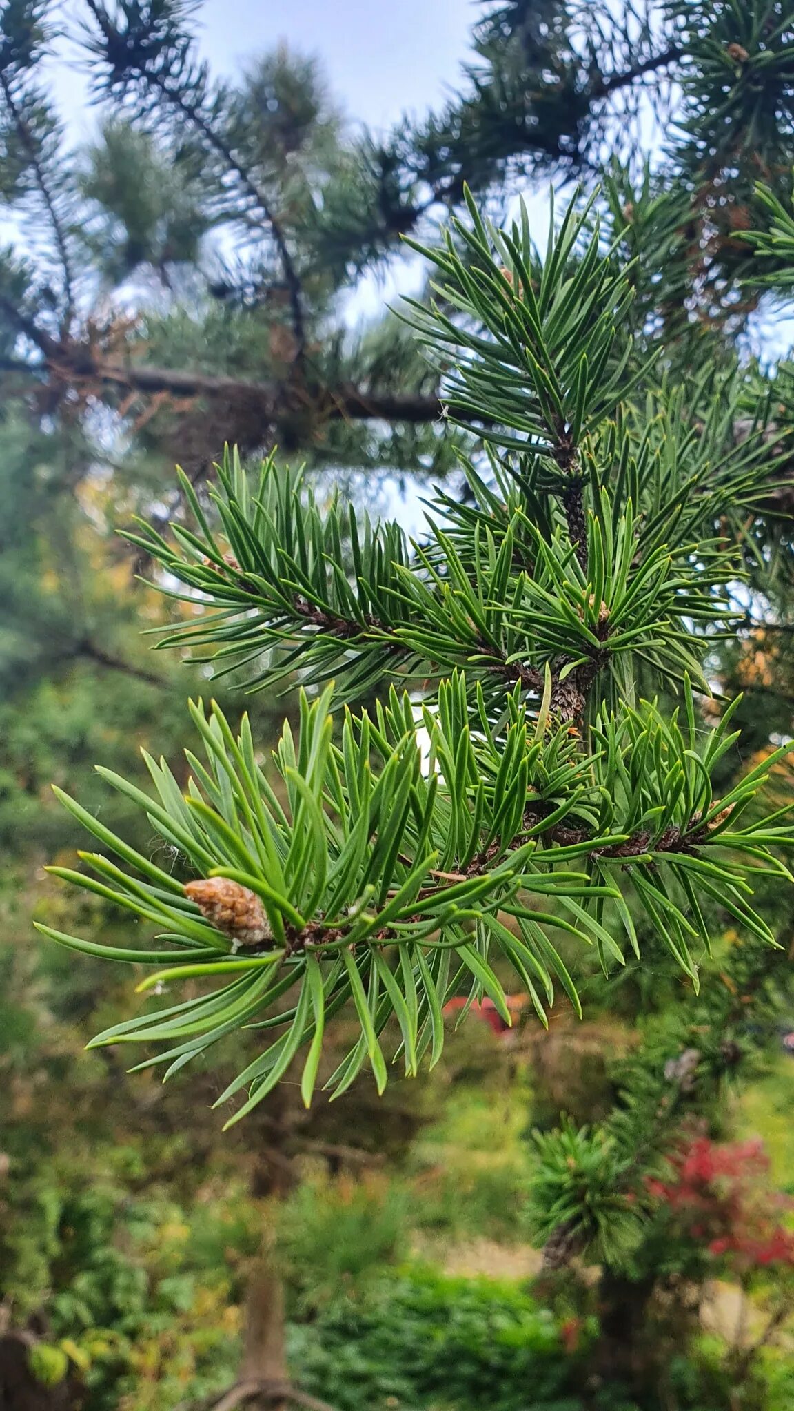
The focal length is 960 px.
Depth of the brown branch at column 259, row 393 from the viewer? Answer in cm. Digits only. 51.1
The pine cone at column 231, row 909 from the brown branch at column 259, row 393, distance? Answer in cm. Digits only. 40.6
Which of point column 37, row 318 and the pine cone at column 231, row 909 is at the front, depth-wise? pine cone at column 231, row 909
closer one? point column 269, row 581 / point column 729, row 55 point column 269, row 581
Estimate the camera's range to point column 123, row 154. Answer in cm. Digits only. 72.6
